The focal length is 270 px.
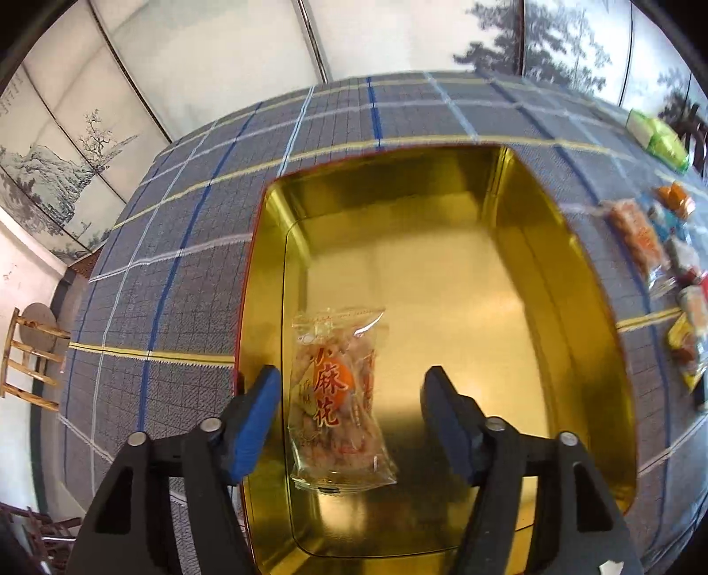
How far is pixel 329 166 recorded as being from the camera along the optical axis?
16.6cm

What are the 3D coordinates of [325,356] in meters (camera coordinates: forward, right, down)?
(0.132, -0.013, 0.027)

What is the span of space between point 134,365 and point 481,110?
1.576 ft

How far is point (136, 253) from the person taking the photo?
263 mm

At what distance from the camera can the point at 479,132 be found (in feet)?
0.768

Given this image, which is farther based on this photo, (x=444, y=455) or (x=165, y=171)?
(x=165, y=171)

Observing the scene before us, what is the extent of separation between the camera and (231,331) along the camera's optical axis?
0.590 feet

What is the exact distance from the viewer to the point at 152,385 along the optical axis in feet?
0.567

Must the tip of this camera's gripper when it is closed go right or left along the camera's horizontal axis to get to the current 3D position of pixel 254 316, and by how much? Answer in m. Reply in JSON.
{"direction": "left", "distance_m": 0.049}

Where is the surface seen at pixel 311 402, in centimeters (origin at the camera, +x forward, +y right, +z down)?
(12.4, -2.0, 4.9)

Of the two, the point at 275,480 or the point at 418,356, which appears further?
the point at 418,356

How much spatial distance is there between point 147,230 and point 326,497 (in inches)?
14.31

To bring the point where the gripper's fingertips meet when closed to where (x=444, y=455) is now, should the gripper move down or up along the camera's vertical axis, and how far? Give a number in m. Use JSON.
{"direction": "down", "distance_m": 0.047}

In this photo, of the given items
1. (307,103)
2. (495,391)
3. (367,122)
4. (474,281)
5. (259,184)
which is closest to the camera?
(495,391)

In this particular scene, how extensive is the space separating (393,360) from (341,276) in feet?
0.216

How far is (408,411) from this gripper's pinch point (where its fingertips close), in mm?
40

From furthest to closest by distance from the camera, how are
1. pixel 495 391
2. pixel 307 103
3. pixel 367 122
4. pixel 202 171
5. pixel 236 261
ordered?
pixel 307 103 → pixel 202 171 → pixel 367 122 → pixel 236 261 → pixel 495 391

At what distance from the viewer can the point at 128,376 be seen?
181mm

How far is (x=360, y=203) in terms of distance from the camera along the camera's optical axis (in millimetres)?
199

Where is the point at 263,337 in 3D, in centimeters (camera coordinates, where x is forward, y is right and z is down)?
(13.6, -4.6, 1.9)

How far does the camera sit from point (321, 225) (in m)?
0.203

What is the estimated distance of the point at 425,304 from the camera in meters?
0.161

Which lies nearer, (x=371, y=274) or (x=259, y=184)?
(x=371, y=274)

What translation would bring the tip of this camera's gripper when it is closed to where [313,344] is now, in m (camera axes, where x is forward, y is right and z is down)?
(0.012, -0.020, -0.011)

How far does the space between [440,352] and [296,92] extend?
0.504 m

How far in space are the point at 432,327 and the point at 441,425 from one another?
0.244 ft

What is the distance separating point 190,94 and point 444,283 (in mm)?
786
